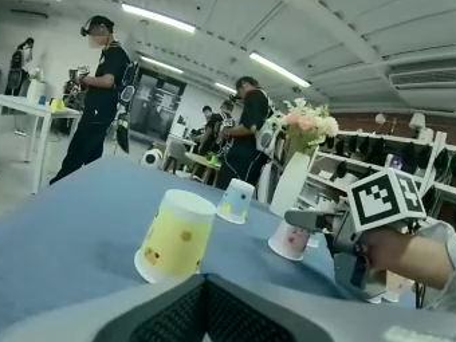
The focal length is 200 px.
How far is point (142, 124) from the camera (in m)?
5.247
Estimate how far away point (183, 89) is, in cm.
509.9
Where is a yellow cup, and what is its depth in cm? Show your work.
Pixel: (176, 234)
Edge pixels: (149, 227), (205, 253)
Apparent size = sqrt((205 - 149)^2 + (253 - 227)^2) = 62 px
Physical size ≈ 6.0 cm
Distance = focal length * physical size / apparent size = 200 * 6.0 / 62 = 19.4 cm
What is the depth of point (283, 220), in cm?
37.0
